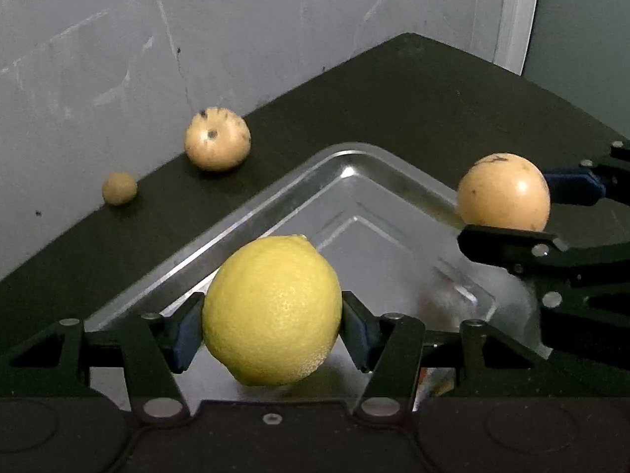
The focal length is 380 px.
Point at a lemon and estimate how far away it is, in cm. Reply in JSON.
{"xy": [272, 309], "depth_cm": 10.6}
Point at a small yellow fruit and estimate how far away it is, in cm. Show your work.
Pixel: (217, 134)
Opposite edges: (185, 139), (250, 139)
Size in the image = 250 - 185 = 65 px
Real size: about 4.7 cm
Distance = focal length * real size / size in the image = 380 * 4.7 / 65 = 27.5 cm
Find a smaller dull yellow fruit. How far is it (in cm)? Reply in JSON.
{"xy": [120, 188], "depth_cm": 26.4}
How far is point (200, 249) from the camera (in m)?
0.219
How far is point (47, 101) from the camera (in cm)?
21.1
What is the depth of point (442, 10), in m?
0.457
